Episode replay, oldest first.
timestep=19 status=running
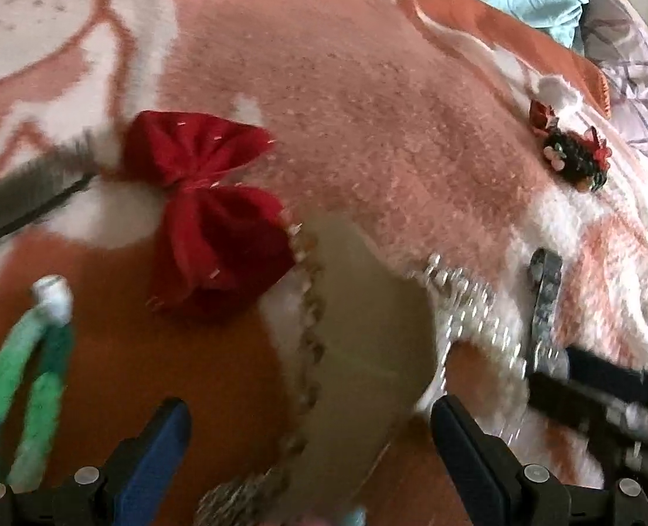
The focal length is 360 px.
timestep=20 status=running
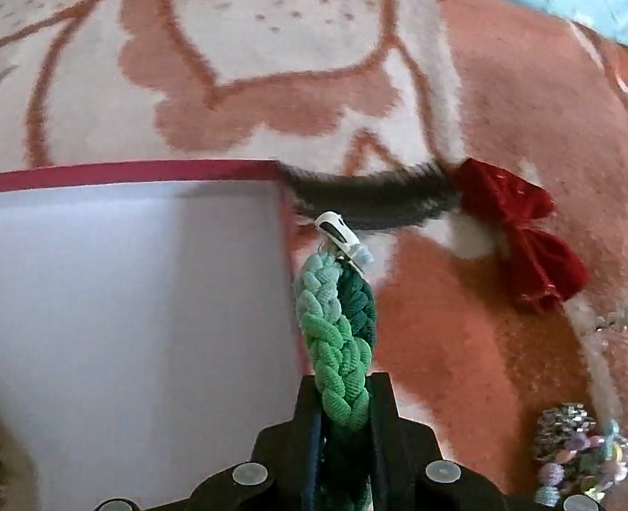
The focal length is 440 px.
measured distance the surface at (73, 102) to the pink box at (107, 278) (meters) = 0.157
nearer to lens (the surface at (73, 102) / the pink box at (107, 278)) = pink box at (107, 278)
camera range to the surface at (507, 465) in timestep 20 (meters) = 0.206
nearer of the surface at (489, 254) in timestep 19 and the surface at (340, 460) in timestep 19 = surface at (340, 460) in timestep 19
